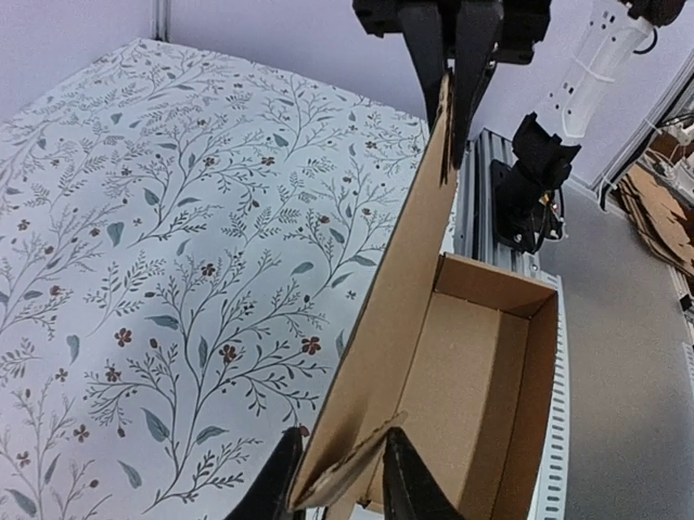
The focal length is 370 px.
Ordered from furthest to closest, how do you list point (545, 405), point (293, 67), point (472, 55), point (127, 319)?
point (293, 67)
point (127, 319)
point (545, 405)
point (472, 55)

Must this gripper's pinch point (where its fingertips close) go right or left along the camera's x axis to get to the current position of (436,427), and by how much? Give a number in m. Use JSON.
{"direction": "right", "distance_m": 0.067}

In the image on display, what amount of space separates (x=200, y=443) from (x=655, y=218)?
3.113 ft

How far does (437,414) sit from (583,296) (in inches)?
13.80

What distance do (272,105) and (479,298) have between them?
43.1cm

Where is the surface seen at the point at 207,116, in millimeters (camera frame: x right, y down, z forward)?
(-199, -201, 491)

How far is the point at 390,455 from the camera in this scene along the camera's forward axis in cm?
8.2

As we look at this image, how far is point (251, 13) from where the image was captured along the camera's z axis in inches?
24.15

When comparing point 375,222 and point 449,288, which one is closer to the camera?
point 449,288

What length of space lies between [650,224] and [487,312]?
26.11 inches

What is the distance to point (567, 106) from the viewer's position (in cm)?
36.6

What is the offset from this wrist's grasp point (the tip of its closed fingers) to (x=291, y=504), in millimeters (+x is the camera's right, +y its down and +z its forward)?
(-12, 1, -26)

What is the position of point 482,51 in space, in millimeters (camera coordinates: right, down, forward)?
(60, -88, 137)

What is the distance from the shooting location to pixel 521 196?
0.49 m

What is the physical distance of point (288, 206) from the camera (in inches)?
16.47

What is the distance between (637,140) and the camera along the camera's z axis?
0.55 meters

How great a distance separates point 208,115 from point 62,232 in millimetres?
271

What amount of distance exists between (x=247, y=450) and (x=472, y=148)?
606 millimetres

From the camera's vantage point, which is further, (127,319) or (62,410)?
(127,319)

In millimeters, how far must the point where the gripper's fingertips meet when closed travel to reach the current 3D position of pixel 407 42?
162

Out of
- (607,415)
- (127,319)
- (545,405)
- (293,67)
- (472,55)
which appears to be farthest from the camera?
(293,67)

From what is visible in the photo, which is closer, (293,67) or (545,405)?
(545,405)

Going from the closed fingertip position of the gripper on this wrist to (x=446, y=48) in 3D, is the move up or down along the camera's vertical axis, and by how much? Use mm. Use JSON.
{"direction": "up", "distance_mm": 149}

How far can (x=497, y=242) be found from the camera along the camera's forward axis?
1.543ft

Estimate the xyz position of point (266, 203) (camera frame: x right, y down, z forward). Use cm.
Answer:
(-8.9, -5.8, 41.3)

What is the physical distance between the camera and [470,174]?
56.2 cm

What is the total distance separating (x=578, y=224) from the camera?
22.20 inches
